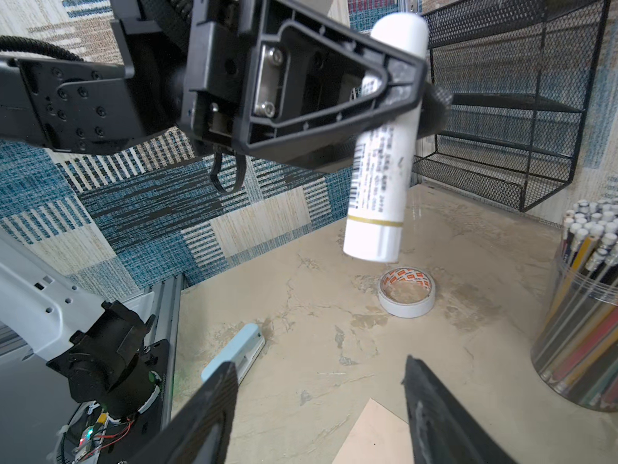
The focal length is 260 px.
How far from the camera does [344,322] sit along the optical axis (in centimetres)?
42.5

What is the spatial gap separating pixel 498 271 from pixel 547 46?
357 millimetres

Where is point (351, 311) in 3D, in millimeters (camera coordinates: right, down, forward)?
(72, 125, 440)

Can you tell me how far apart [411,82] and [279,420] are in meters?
0.37

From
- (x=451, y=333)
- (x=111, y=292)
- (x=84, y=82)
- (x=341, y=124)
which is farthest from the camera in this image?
(x=111, y=292)

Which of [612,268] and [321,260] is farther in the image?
[321,260]

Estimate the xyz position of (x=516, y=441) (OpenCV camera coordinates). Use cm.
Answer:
(20.6, 19.4, 25.0)

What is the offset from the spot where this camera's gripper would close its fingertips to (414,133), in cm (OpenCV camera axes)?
(3.9, -8.6, 0.7)

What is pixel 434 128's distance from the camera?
0.11 meters

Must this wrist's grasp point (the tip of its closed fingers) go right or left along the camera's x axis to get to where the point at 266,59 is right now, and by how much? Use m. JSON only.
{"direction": "left", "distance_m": 0.022}

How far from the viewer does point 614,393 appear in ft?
0.77

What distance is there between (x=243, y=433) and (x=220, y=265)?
1.449 ft

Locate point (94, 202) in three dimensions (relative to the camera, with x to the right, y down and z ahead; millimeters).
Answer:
(-447, -58, 569)

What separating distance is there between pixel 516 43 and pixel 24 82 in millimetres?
674

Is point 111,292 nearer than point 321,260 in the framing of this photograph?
No

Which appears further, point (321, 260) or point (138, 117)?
point (321, 260)

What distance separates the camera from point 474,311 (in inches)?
14.83

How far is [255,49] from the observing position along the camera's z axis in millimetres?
117

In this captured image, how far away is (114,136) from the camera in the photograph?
183 millimetres

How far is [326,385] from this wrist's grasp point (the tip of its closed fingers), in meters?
0.29

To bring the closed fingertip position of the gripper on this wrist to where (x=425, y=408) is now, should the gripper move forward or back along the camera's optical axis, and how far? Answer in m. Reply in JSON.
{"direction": "back", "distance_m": 0.018}

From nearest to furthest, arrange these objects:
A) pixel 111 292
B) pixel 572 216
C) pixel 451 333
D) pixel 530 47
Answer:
pixel 572 216 → pixel 451 333 → pixel 530 47 → pixel 111 292

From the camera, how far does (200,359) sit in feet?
1.44

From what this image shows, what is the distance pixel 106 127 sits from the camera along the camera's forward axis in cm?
18.0

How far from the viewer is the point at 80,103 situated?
0.575 feet

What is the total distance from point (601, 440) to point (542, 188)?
36.4 centimetres

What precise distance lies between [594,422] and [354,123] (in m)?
0.37
